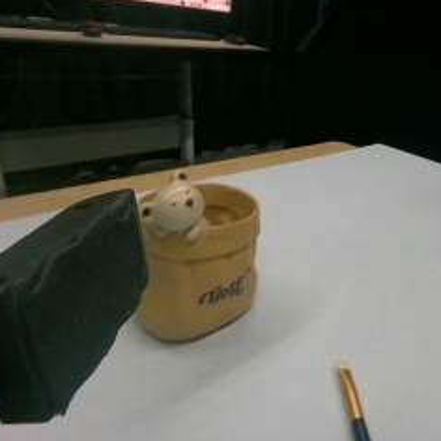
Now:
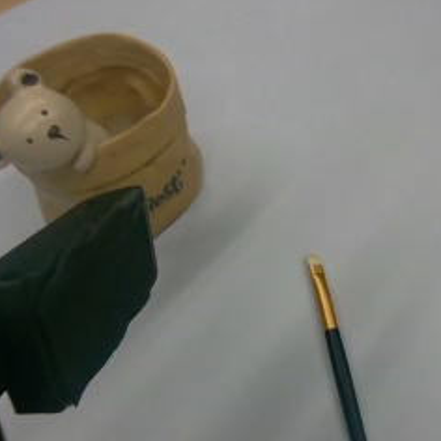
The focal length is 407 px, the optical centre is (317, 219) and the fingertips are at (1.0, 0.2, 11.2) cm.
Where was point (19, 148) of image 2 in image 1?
[164, 208]
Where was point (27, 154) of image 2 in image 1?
[167, 213]
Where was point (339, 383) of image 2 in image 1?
out of view
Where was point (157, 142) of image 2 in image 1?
[238, 242]
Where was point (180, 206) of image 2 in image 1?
[235, 311]
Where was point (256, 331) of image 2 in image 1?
[286, 415]
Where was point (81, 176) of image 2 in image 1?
[186, 246]
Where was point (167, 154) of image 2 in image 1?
[240, 255]
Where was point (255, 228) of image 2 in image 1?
[293, 339]
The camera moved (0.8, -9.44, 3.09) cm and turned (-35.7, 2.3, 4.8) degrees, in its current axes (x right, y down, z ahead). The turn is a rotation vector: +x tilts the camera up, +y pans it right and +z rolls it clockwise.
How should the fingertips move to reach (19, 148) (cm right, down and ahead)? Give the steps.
Same point in image 1: (164, 208)
Lens distortion: small
Without the rotation = (164, 208) rotated by (35.7, -2.3, -4.8) degrees = (91, -74)
Parallax in y = -74 - 148 = -222 px
Pixels from centre = -74 - 219 = -293 px
Depth = (focal length × move down - pixels from centre × move ahead) / parallax = (407 × (-9.44) - (-293) × 3.09) / (-222) = (-3842.08 - (-905.37)) / (-222) = -2936.71 / (-222) = 13.2 cm
Right of the camera = (x - centre x) × depth / focal length = (19 - 317) × 13.2 / 407 = -9.7 cm
Down from the camera = (y - centre y) × depth / focal length = (148 - 219) × 13.2 / 407 = -2.3 cm
Offset = (right, down, depth) - fingertips = (-9.7, -2.3, 13.2) - (1.0, 0.2, 11.2) = (-10.7, -2.5, 2.0) cm
If I closed now, would that point be between the fingertips? no
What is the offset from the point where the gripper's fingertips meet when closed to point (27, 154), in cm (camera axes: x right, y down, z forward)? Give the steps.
Same point in image 1: (167, 213)
Lens distortion: small
Without the rotation = (167, 213) rotated by (35.7, -2.3, -4.8) degrees = (97, -66)
Parallax in y = -66 - 154 = -220 px
Pixels from centre = -66 - 219 = -285 px
Depth = (focal length × move down - pixels from centre × move ahead) / parallax = (407 × (-9.44) - (-285) × 3.09) / (-220) = (-3842.08 - (-880.65)) / (-220) = -2961.43 / (-220) = 13.5 cm
Right of the camera ≈ -9.8 cm
Down from the camera ≈ -2.2 cm
Offset = (right, down, depth) - fingertips = (-9.8, -2.2, 13.5) - (1.0, 0.2, 11.2) = (-10.8, -2.4, 2.3) cm
If I closed now, would that point be between the fingertips? no
